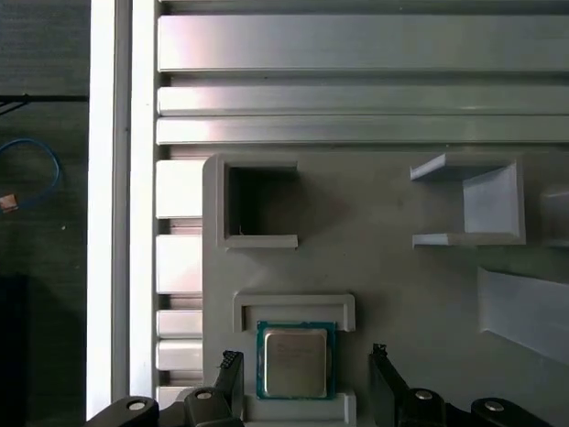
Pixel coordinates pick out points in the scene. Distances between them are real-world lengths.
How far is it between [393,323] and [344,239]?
50mm

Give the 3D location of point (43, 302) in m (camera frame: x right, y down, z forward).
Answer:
(-0.692, 0.257, 1.026)

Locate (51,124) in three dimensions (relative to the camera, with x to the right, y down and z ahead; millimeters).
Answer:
(-691, -265, 1070)

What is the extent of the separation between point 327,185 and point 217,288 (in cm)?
7.7

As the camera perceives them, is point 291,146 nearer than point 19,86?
Yes

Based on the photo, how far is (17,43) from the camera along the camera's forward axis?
108.3cm

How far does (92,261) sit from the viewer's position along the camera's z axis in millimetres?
191

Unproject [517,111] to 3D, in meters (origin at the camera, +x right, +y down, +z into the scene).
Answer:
(0.128, -0.056, 0.197)

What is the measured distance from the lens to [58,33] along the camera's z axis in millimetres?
1084

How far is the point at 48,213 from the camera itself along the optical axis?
3.440ft

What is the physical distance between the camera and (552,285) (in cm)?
13.7

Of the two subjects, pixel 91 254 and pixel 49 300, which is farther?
pixel 49 300

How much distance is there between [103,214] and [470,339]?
20.2 cm

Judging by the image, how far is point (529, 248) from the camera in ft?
0.610

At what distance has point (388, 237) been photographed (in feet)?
0.610

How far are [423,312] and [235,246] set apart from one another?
0.345 ft

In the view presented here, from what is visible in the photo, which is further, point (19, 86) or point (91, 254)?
point (19, 86)

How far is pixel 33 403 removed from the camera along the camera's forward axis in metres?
1.009

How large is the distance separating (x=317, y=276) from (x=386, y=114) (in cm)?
9.4

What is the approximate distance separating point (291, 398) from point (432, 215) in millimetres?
114

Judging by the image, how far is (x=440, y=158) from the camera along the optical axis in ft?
0.504
